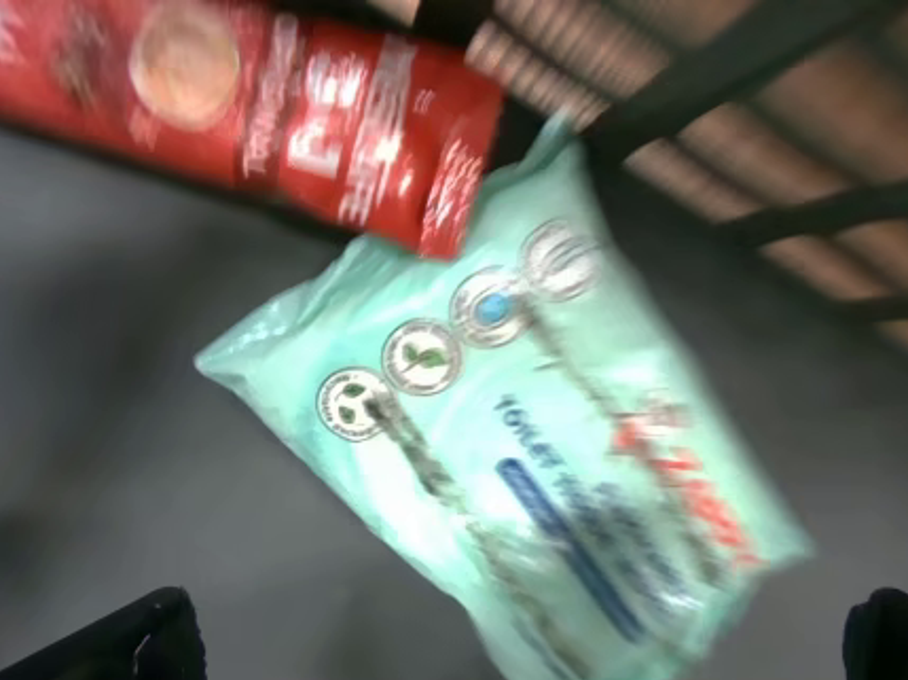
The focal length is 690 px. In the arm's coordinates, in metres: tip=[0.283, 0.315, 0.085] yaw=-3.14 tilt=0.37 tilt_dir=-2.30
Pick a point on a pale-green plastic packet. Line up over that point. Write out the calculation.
Pale-green plastic packet: at (479, 388)
Going straight down, the gripper lands at: (477, 517)
Offset right in the image: about 0.000 m
Offset up in the image: about 0.025 m
Image right, in the arm's axes = (cos(yaw), sin(yaw)) = (cos(-3.14), sin(-3.14)) = (-1.000, -0.002)
Image up, in the arm's axes = (-sin(yaw), cos(yaw)) = (0.002, -1.000)
Move = offset right * image right + offset up * image up = 0.000 * (-1.000, -0.002) + 0.025 * (0.002, -1.000) = (0.000, -0.025) m
New position = tip + move = (0.283, 0.315) + (0.000, -0.025) = (0.283, 0.290) m
Distance to move = sqrt(0.000^2 + (-0.025)^2) = 0.025 m
Already lined up (within 0.02 m)? 0.025 >= 0.02, so no
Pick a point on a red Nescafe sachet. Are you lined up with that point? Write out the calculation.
Red Nescafe sachet: at (329, 115)
Going straight down, the gripper lands at: (477, 517)
Offset right in the image: about -0.025 m
Offset up in the image: about 0.072 m
Image right, in the arm's axes = (cos(yaw), sin(yaw)) = (cos(-3.14), sin(-3.14)) = (-1.000, -0.002)
Image up, in the arm's axes = (-sin(yaw), cos(yaw)) = (0.002, -1.000)
Move = offset right * image right + offset up * image up = -0.025 * (-1.000, -0.002) + 0.072 * (0.002, -1.000) = (0.025, -0.072) m
New position = tip + move = (0.283, 0.315) + (0.025, -0.072) = (0.308, 0.243) m
Distance to move = sqrt(0.025^2 + (-0.072)^2) = 0.076 m
Lined up (within 0.02 m)? 0.076 >= 0.02, so no
